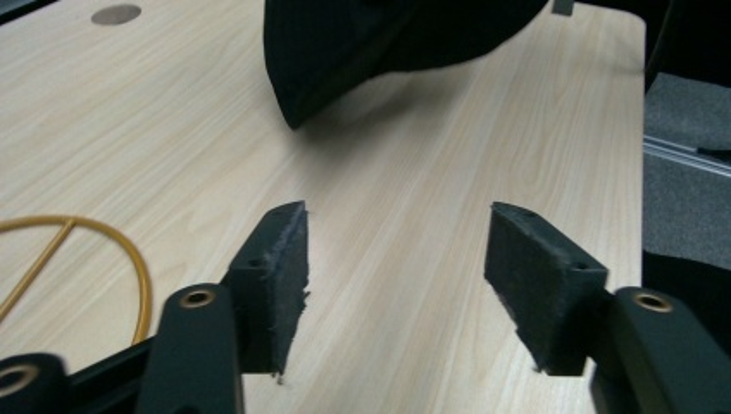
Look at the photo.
Question: Measure the spot at pixel (x=171, y=62) to the spot at pixel (x=269, y=85), straight line. (in meters) Return JSON.
Answer: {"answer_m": 0.10}

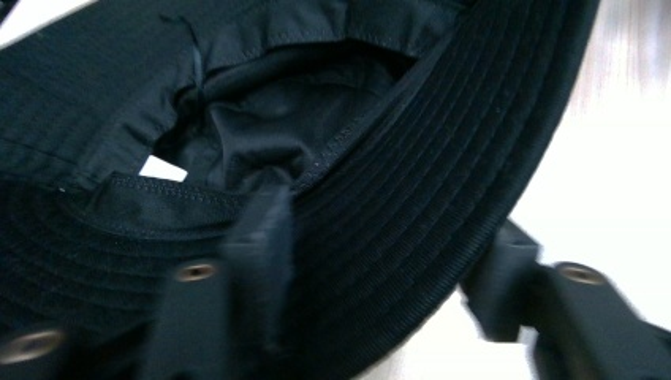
Question: Measure the spot at pixel (x=162, y=53) to the spot at pixel (x=276, y=152), straight line. (in meters) Return JSON.
Answer: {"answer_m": 0.11}

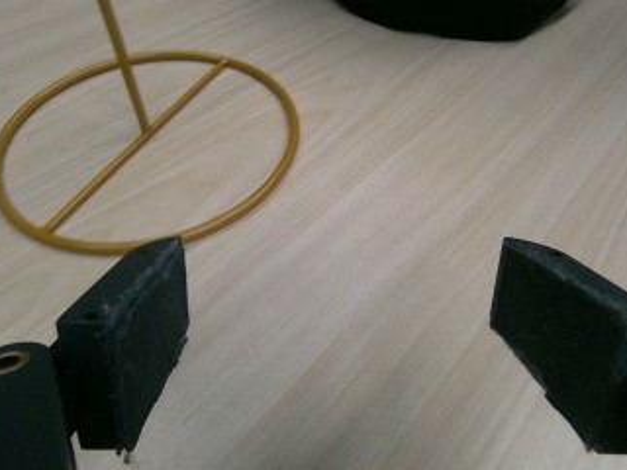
Question: Measure the spot at pixel (x=134, y=365) to the spot at pixel (x=498, y=222), straight line. (in meters) Return JSON.
Answer: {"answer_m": 0.17}

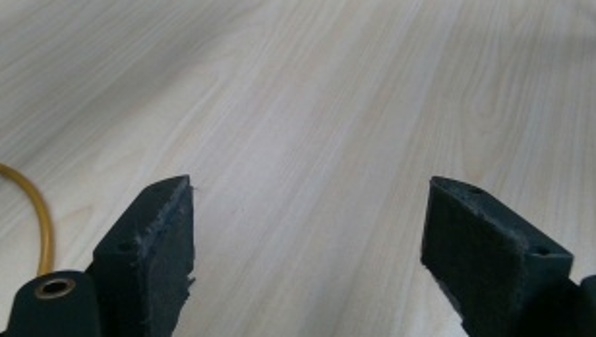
Question: Measure the spot at pixel (x=250, y=134) to the spot at pixel (x=14, y=153), straight line. (in meters) Return JSON.
Answer: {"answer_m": 0.13}

